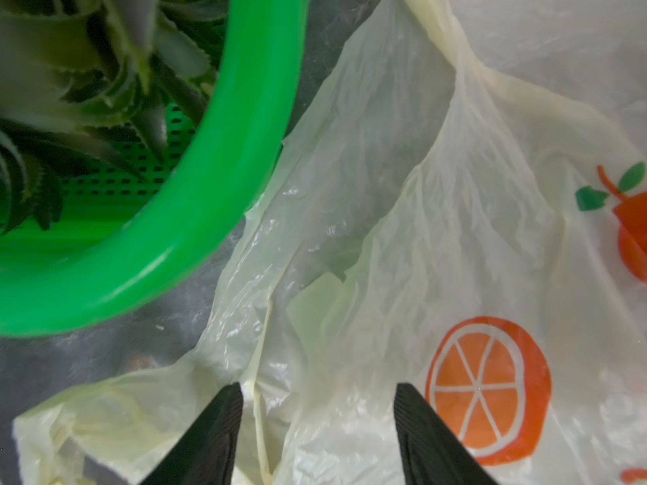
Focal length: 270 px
Are the camera and the spot at pixel column 292, row 283 separated by more than 0.21 metres?
Nope
Are the camera and the spot at pixel column 379, row 101 separated by more than 0.08 metres?
Yep
Are the camera and the spot at pixel column 236, row 390 separated by more than 0.05 metres?
Yep
Are the camera and the spot at pixel column 134, row 368 separated by more than 0.1 metres?
Yep
Are the camera and the spot at pixel column 489, row 460 separated by more than 0.3 metres?
Nope
Are the camera and the spot at pixel column 402, row 147 separated by more than 0.3 metres?
Nope
